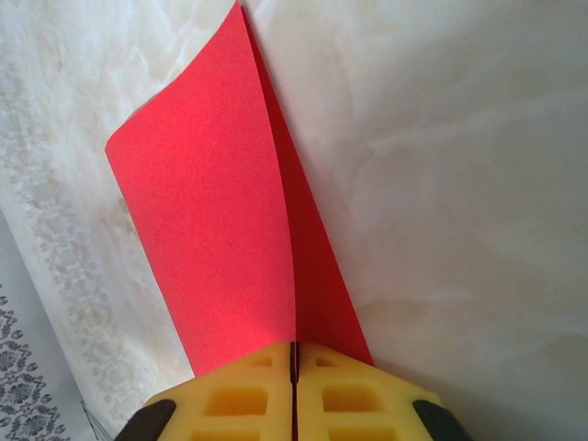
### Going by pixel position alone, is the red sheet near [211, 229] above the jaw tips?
yes

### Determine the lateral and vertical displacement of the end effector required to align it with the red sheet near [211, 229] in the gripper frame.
left: 2.5 cm and up: 2.4 cm

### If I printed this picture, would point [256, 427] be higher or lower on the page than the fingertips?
lower

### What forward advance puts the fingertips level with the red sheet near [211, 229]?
approximately 2.8 cm

